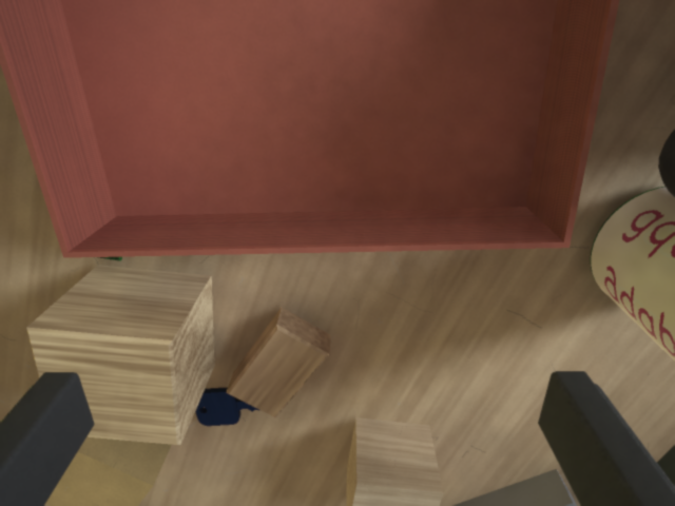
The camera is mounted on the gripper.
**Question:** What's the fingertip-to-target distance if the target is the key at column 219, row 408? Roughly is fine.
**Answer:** about 0.16 meters

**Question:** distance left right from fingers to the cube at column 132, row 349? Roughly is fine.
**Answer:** left: 0.07 meters

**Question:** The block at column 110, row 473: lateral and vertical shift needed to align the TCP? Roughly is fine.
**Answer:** left: 0.09 meters, then down: 0.11 meters

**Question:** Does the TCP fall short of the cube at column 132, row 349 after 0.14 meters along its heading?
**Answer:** no

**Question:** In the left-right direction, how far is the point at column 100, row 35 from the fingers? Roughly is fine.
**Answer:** left: 0.08 meters

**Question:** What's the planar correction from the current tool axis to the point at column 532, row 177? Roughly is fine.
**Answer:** right: 0.08 meters, then up: 0.02 meters

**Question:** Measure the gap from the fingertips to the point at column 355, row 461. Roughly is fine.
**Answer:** about 0.14 meters

